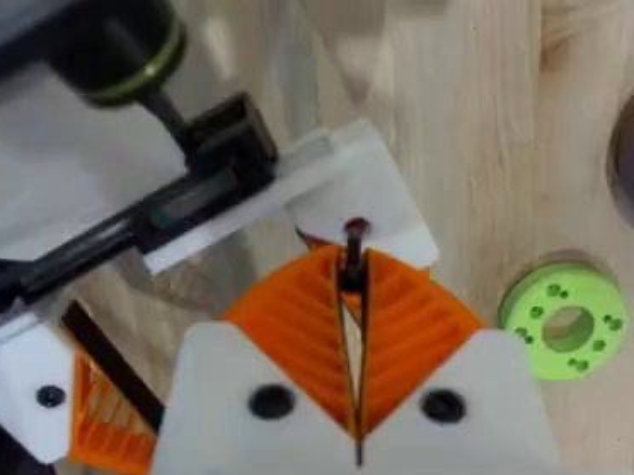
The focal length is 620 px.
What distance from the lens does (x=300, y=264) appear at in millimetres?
186

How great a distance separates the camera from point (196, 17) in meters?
0.36

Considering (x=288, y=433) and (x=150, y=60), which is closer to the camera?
(x=150, y=60)

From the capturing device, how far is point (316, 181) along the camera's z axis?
0.20 m

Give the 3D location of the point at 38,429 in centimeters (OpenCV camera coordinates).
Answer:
(-10.5, 7.3, 23.8)

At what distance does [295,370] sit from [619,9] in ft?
1.09

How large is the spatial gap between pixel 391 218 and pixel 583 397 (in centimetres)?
34.0

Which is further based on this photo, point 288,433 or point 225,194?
point 225,194

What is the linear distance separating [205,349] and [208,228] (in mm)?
51

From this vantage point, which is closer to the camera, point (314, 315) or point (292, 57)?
point (314, 315)

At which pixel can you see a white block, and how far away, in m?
(377, 201), 0.215 m

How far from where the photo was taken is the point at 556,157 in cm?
40.2

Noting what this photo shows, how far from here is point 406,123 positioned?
386mm

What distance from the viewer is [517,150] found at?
39.8cm

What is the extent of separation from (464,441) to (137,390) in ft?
0.54

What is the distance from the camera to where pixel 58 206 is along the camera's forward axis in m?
0.16

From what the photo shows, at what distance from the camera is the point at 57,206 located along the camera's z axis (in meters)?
0.16

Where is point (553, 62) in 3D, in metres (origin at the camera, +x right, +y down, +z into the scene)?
(0.145, -0.108, 0.379)

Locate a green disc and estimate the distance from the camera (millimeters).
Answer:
[564,320], 445 millimeters
